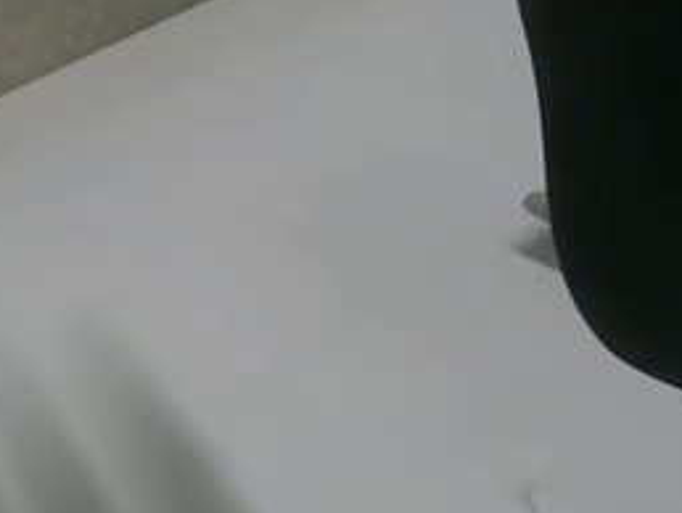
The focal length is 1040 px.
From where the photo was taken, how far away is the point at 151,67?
1.946 feet

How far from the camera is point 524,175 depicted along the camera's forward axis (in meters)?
0.353

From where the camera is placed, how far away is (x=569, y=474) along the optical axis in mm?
232

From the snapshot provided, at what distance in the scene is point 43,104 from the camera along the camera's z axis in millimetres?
597

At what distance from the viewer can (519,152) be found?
367mm

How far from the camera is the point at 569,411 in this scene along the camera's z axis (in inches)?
9.82

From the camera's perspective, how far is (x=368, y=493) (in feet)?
0.794
